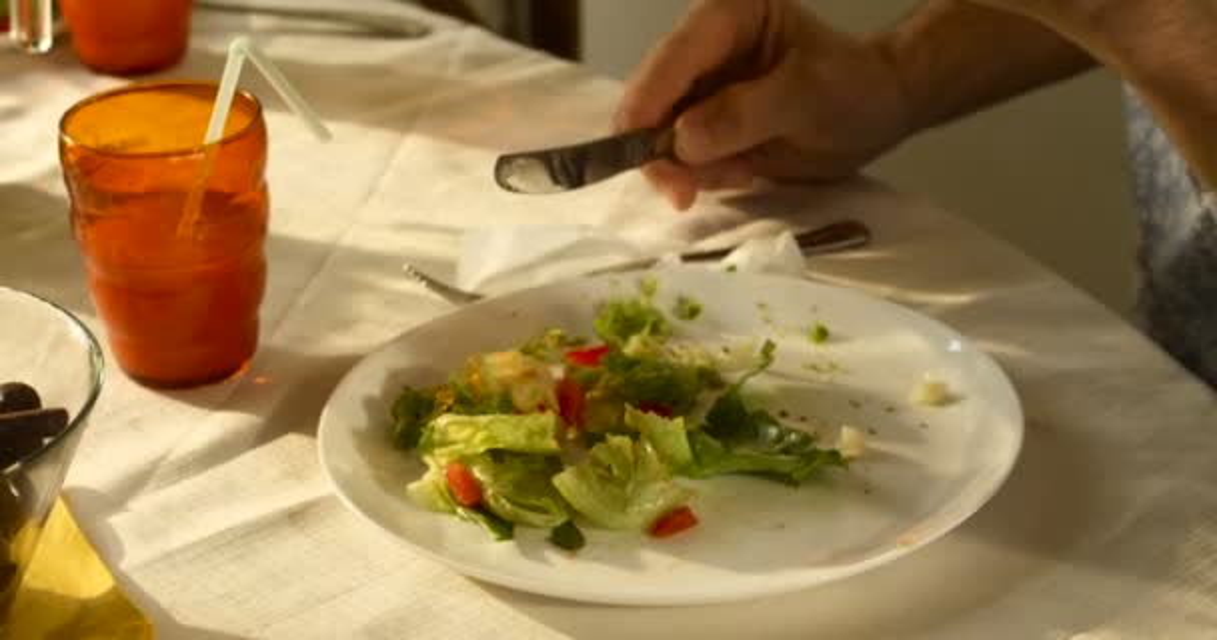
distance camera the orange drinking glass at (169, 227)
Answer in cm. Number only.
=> 104.6
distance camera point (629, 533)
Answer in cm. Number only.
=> 95.6
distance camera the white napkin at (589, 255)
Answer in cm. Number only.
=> 117.4
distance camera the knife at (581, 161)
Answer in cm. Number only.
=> 121.9
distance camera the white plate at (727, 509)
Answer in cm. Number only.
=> 97.0
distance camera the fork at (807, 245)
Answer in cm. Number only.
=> 117.9
